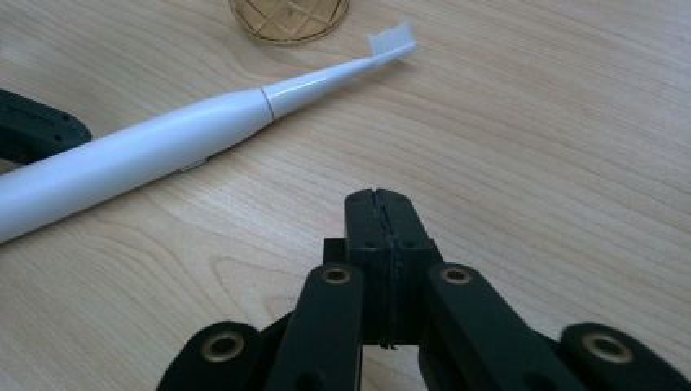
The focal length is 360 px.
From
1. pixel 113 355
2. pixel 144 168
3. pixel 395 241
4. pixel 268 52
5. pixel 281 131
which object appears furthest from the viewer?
pixel 268 52

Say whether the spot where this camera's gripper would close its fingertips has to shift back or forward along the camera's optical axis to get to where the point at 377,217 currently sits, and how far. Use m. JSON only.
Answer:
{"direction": "back", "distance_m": 0.019}

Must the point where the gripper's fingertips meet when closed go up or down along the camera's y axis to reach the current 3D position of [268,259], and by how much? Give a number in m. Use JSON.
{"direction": "down", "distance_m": 0.020}

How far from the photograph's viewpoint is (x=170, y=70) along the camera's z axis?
197 mm

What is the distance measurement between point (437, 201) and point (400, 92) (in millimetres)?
64

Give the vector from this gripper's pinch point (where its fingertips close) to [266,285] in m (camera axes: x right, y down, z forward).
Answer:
(-0.039, 0.029, 0.026)

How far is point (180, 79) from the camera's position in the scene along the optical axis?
19.4cm

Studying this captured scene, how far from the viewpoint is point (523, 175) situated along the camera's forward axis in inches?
6.10

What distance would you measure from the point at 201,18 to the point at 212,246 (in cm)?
15.2

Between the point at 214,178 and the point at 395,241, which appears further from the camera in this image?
the point at 214,178

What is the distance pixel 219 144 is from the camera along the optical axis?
0.524 ft

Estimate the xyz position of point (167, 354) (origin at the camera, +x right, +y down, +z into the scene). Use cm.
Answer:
(-6.5, 5.8, 12.8)

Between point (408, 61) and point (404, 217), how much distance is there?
5.06 inches

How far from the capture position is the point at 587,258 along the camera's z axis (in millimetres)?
136

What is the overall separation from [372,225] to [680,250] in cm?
13.2

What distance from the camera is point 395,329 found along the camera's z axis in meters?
0.08

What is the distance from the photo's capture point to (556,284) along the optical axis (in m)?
0.13

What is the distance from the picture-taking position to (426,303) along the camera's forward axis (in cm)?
7.1

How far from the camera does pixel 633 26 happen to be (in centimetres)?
19.4

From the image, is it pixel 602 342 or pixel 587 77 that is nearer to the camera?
pixel 602 342

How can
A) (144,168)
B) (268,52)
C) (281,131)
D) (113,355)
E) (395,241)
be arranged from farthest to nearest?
(268,52), (281,131), (144,168), (113,355), (395,241)

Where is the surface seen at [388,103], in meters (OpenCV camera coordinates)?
(0.022, -0.046, 0.178)

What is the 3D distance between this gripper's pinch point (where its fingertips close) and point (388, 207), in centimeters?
1.7

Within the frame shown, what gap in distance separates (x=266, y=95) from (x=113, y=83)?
0.10 m

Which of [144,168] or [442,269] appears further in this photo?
[144,168]

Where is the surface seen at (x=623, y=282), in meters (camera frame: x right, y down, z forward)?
(0.104, 0.033, 0.131)

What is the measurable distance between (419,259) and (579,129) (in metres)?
0.14
